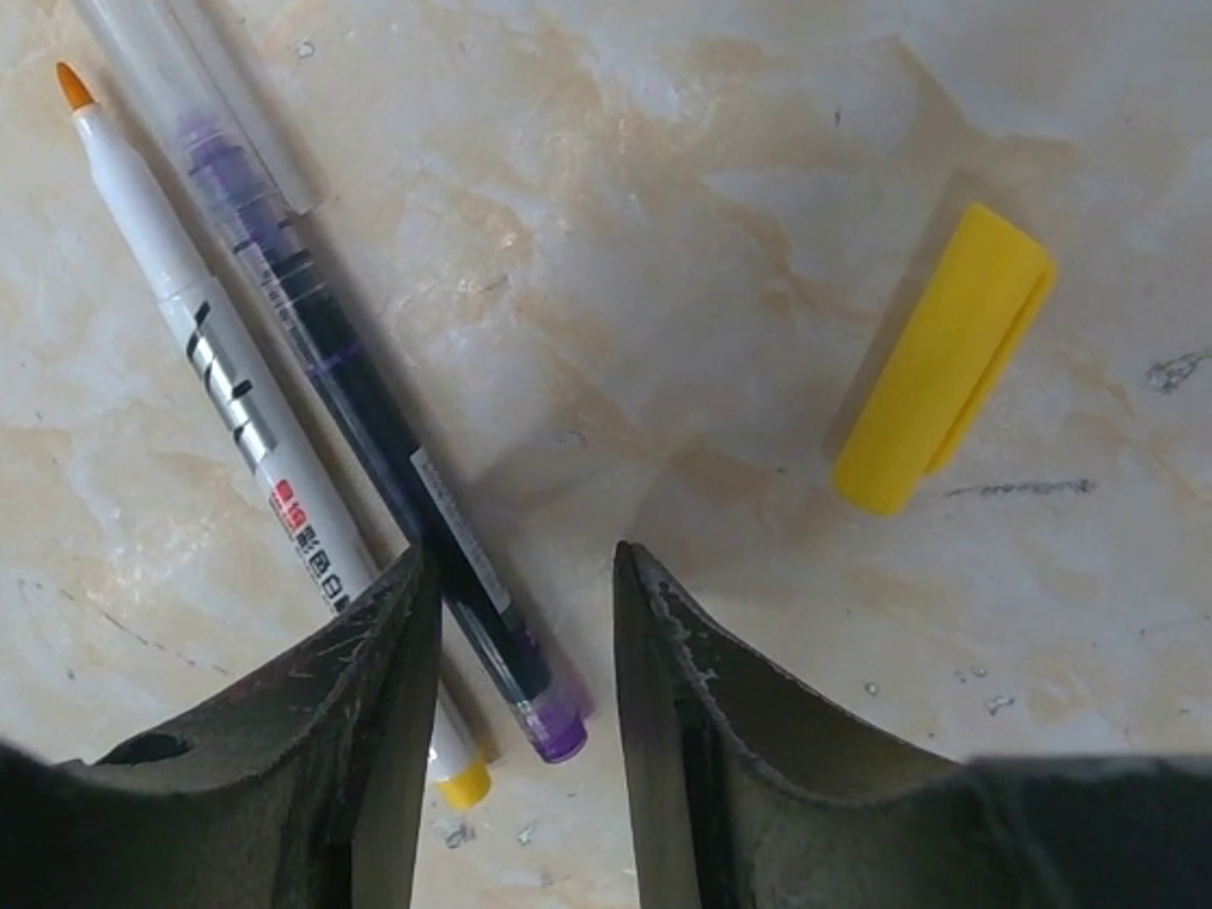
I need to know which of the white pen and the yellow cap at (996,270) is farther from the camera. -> the white pen
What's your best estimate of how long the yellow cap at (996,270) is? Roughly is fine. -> approximately 41 millimetres
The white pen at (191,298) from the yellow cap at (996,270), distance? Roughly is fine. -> approximately 112 millimetres
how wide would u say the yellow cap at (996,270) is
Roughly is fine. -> approximately 13 millimetres
